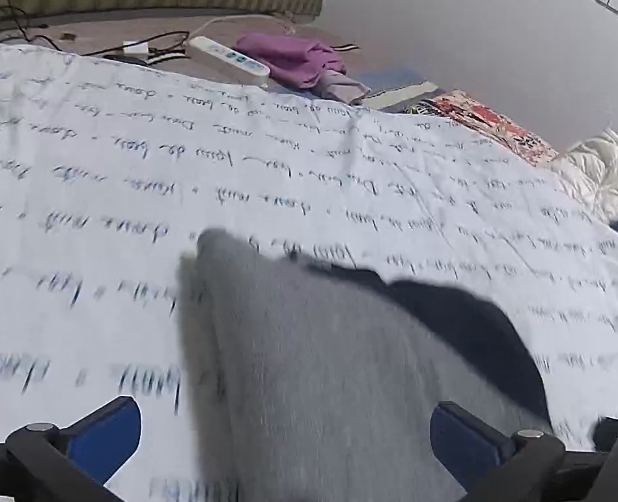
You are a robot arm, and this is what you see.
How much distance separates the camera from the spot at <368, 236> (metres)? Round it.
0.45
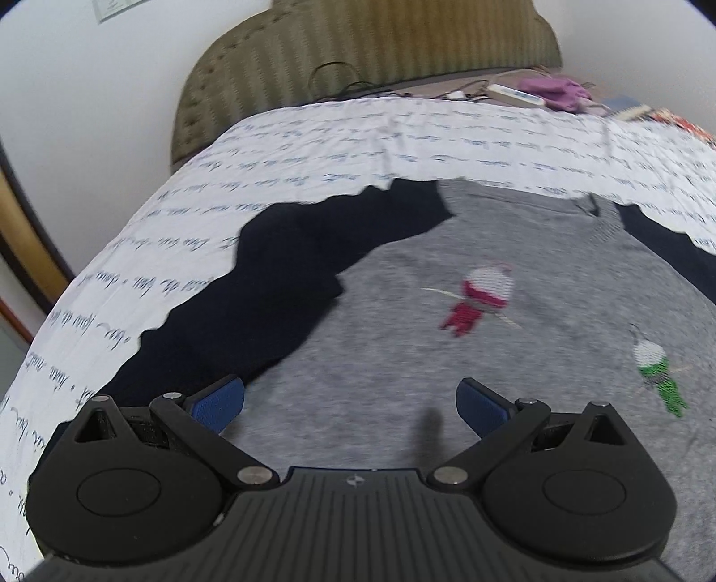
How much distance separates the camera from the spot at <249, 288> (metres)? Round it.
0.24
